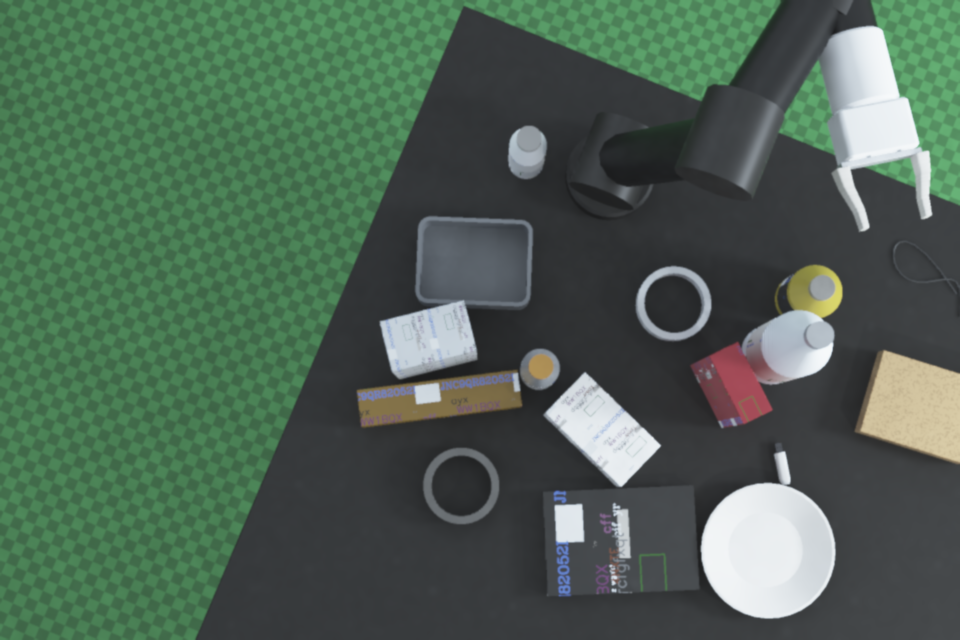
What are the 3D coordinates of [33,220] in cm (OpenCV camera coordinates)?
(-79.3, -17.7, 281.1)

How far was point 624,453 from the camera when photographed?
193.3cm

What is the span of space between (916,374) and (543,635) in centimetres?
57.0

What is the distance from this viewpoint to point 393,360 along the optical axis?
1.85m

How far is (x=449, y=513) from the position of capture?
199.0 cm

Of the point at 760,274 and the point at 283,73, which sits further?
the point at 283,73

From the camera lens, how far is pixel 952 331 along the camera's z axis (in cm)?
201.5

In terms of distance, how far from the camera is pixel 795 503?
77.93 inches

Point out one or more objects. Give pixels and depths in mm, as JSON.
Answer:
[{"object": "tray", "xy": [474, 262], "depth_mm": 2023}]

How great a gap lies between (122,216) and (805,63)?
152.0 cm

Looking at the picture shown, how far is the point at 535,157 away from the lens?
6.315 ft

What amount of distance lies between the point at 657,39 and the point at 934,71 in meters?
0.50

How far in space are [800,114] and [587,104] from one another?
89.5 cm

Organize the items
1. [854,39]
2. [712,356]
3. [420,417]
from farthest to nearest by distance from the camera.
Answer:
[420,417] → [712,356] → [854,39]

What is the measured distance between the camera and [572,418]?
1.94 metres

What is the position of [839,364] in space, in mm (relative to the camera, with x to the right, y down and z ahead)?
(457, 57, 2012)

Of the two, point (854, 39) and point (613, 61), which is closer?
point (854, 39)

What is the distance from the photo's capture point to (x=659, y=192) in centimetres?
203.3
